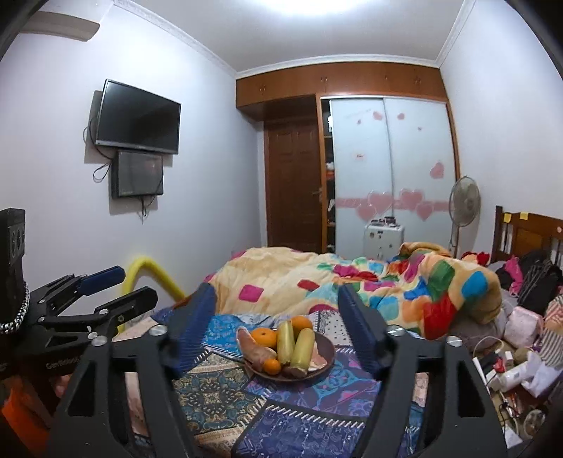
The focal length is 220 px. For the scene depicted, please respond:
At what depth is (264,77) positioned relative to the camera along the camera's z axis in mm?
2195

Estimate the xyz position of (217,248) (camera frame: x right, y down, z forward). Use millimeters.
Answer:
(-591, 156, 2205)

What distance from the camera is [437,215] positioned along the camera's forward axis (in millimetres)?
1792

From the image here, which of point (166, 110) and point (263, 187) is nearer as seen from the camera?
point (166, 110)

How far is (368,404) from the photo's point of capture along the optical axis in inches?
10.09

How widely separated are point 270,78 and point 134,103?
1784mm

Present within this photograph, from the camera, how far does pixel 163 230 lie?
4.903 ft

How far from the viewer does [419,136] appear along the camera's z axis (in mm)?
1742

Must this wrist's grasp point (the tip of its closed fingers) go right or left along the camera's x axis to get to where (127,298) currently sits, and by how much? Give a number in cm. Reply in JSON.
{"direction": "left", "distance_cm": 11.0}

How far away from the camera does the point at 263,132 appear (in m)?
2.967

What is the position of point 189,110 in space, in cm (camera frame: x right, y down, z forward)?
(-78.0, -112.2, 163.7)

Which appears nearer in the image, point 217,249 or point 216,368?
point 216,368

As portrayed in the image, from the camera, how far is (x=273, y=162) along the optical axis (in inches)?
117.60

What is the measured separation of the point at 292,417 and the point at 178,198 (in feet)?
5.611

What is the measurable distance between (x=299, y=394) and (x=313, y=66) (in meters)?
2.810

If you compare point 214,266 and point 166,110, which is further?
point 214,266

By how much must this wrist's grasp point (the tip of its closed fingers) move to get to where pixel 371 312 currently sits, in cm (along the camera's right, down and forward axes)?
(4.5, 0.1, -3.7)

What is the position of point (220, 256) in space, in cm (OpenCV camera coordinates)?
(-57.4, 24.1, 225.3)

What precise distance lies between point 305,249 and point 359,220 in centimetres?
100.5

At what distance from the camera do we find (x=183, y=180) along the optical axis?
1.681 meters

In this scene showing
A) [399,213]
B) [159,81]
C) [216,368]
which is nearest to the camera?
[216,368]

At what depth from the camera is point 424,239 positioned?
187.0 centimetres

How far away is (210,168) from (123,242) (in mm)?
1166

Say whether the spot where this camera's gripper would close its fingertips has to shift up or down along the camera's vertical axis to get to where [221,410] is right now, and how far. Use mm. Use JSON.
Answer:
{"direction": "down", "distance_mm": 254}

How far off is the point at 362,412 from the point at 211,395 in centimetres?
26.2

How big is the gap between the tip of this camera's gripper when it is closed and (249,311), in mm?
693

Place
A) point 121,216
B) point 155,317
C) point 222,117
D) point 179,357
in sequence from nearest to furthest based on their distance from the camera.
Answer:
point 179,357
point 155,317
point 121,216
point 222,117
